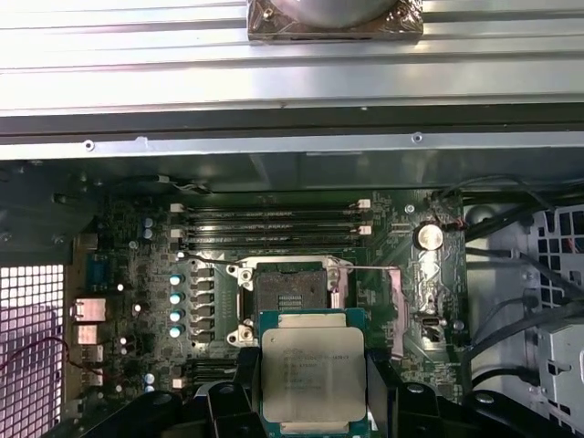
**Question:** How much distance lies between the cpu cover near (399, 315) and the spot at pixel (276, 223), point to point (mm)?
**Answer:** 121

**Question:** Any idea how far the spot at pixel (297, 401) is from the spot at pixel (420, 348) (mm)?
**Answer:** 173

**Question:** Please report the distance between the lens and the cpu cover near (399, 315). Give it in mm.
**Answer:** 283

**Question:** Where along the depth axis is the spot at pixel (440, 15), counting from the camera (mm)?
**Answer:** 326

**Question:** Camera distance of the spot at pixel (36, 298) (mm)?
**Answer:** 233

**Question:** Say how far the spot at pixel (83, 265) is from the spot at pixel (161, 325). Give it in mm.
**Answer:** 77

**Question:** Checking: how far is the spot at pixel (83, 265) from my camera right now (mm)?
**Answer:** 282

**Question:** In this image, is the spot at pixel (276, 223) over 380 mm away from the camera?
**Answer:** no

